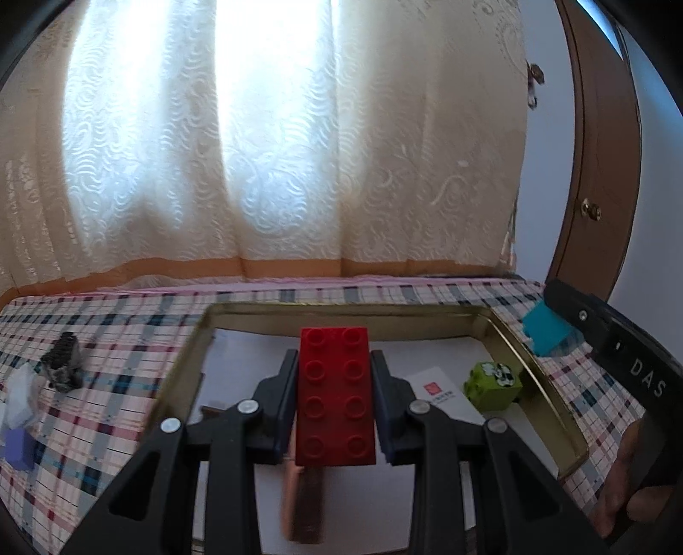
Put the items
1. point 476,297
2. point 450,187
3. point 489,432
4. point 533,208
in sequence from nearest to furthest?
point 489,432
point 450,187
point 476,297
point 533,208

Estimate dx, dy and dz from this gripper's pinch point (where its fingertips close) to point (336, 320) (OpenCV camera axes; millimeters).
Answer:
(3, -8, 116)

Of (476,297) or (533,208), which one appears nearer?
(476,297)

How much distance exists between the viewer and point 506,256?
1.536 ft

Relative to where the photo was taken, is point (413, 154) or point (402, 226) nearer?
point (413, 154)

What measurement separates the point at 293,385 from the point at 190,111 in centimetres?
31.1

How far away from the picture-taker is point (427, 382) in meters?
0.183

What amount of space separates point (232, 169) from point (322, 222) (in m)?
0.138

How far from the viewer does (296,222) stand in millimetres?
331

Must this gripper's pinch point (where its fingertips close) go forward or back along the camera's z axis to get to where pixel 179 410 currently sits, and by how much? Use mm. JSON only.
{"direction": "forward", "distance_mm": 22}

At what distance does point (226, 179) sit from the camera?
288mm

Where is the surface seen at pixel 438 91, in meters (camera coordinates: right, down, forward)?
(0.139, -0.268, 0.251)

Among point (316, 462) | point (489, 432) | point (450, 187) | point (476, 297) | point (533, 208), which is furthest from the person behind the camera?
point (533, 208)

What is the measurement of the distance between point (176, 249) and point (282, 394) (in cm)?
33.3

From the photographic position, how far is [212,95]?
0.712 feet

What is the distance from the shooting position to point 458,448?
63 mm

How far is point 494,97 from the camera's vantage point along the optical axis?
0.253 m

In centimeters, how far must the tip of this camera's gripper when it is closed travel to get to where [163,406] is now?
11.8

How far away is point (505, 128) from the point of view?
0.934 feet

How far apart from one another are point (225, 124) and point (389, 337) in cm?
31.4

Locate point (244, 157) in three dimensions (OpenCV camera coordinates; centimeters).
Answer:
(-10.9, -16.4, 27.5)

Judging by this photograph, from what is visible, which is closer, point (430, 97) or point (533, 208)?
point (430, 97)

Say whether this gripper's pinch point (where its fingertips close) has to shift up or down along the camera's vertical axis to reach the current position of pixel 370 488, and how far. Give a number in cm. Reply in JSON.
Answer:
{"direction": "down", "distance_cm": 9.3}

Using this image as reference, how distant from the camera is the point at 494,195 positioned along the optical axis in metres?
0.353

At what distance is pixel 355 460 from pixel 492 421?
0.051m

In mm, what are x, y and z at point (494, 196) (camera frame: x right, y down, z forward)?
(267, -159, 353)

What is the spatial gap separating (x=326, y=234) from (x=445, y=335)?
0.662 ft
